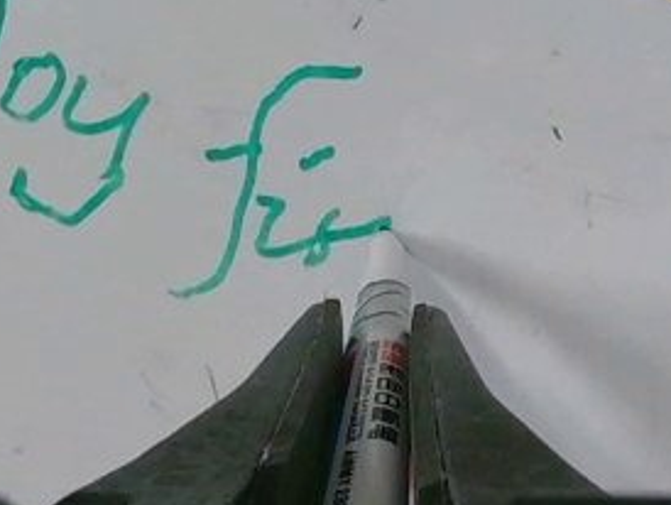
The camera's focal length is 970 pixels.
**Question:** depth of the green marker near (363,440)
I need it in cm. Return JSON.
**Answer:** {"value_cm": 11.1}

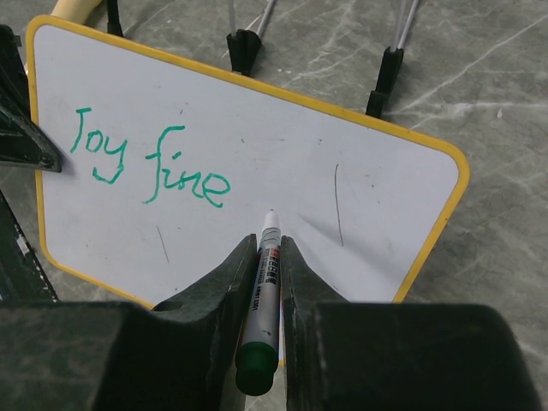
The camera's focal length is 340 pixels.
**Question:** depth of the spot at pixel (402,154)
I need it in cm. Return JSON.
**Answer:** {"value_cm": 19.5}

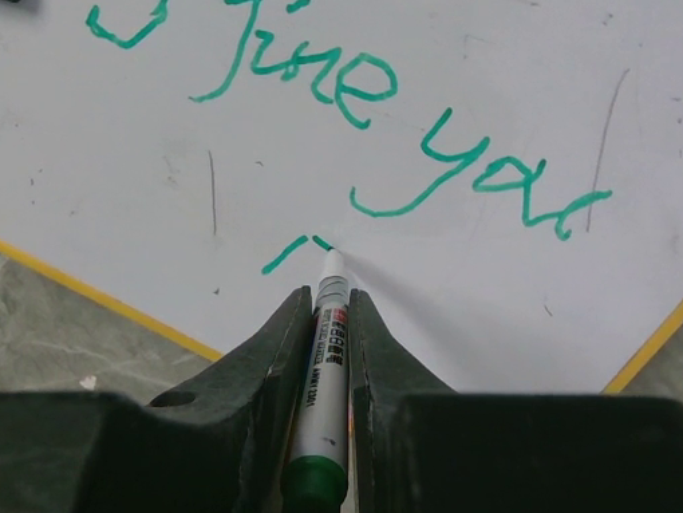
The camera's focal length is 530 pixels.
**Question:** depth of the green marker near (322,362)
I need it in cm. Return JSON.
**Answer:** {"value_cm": 11.1}

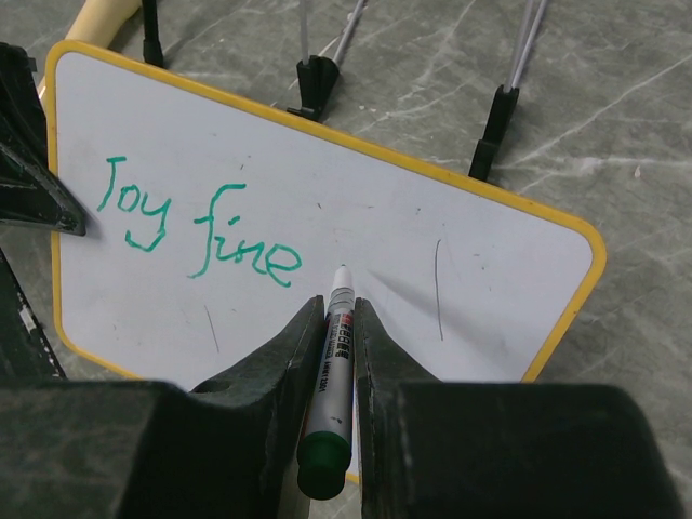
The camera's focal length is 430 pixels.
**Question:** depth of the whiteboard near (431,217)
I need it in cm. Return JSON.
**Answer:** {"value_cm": 20.9}

